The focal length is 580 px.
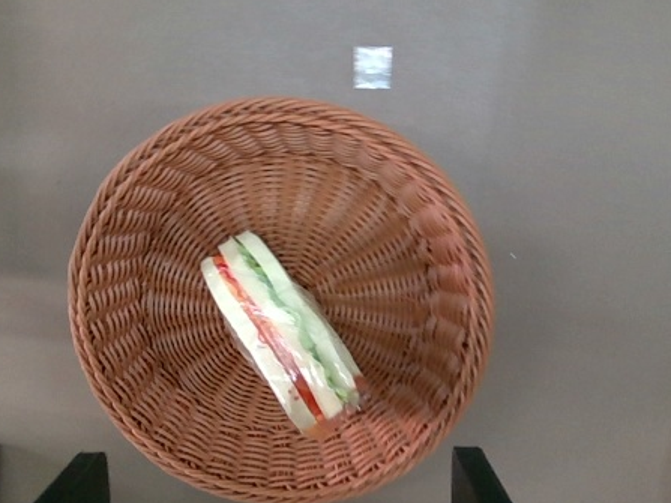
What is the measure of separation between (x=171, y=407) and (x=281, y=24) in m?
0.300

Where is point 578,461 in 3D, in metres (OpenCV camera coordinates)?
(0.199, 0.172, 0.483)

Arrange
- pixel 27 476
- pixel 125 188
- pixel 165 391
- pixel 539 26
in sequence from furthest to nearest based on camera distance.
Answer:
1. pixel 27 476
2. pixel 165 391
3. pixel 539 26
4. pixel 125 188

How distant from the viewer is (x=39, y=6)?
41.8 centimetres

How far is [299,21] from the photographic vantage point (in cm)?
42.0

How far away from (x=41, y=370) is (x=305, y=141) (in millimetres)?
288

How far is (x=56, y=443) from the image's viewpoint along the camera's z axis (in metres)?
0.483

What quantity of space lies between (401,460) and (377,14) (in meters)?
0.322

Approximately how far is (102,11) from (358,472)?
387 mm

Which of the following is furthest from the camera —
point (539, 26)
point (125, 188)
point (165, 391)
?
point (165, 391)

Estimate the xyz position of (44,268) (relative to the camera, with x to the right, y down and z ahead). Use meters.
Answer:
(-0.232, 0.013, 0.455)

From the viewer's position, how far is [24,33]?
1.383 feet

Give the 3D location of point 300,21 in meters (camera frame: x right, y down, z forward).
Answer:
(-0.025, -0.167, 0.420)

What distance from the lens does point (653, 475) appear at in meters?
0.484

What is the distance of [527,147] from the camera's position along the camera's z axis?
0.436m

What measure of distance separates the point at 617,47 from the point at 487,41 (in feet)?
0.309

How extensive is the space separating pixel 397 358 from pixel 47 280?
28.4 cm

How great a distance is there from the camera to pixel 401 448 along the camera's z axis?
0.426 metres

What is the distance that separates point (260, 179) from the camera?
427 millimetres

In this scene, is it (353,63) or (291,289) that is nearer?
(291,289)

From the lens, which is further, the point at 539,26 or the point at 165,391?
the point at 165,391

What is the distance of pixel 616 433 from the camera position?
0.478 m

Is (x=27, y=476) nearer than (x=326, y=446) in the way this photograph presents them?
No
